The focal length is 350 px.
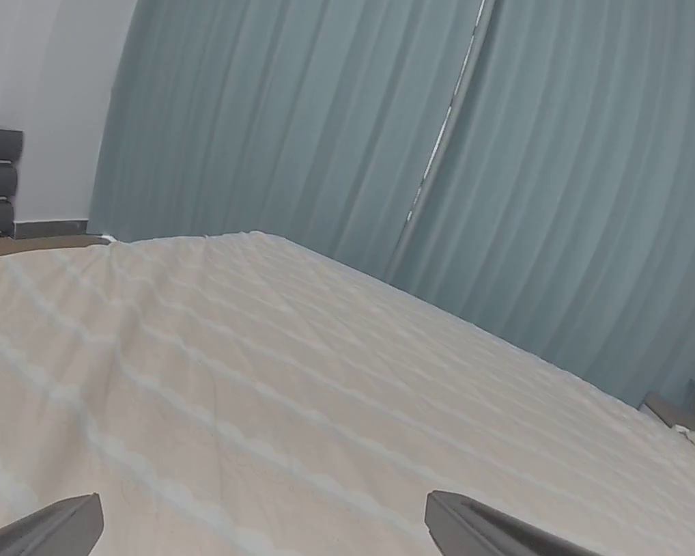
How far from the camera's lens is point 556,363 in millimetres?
1356

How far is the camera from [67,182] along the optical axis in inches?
61.02

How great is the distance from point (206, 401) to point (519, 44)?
5.216ft

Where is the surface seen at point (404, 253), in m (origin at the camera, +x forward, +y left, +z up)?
(1.416, -0.223, 0.098)

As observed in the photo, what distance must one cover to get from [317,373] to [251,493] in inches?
7.93

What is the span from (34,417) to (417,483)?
12.09 inches

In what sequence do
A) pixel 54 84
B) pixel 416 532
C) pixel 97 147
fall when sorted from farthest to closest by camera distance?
pixel 97 147
pixel 54 84
pixel 416 532

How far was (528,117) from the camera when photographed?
4.129 ft

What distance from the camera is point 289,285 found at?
69.7 cm

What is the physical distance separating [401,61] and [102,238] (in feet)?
5.97

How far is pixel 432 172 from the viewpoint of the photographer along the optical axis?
4.419 feet

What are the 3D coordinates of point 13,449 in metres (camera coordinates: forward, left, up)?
(0.134, 0.194, -0.099)

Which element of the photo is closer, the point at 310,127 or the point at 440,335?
the point at 440,335

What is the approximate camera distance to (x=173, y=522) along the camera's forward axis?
152 mm

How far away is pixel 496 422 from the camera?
470mm

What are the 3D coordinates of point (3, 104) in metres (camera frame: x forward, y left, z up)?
(1.173, 1.646, 0.976)

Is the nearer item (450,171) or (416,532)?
(416,532)

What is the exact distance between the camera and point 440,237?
1387 millimetres

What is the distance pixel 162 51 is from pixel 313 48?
0.82m

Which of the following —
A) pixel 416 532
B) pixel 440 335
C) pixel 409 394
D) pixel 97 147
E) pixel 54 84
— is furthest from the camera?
pixel 97 147

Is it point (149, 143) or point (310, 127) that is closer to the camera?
point (310, 127)

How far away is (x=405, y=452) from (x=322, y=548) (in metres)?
0.15

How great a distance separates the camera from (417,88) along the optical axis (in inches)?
52.64
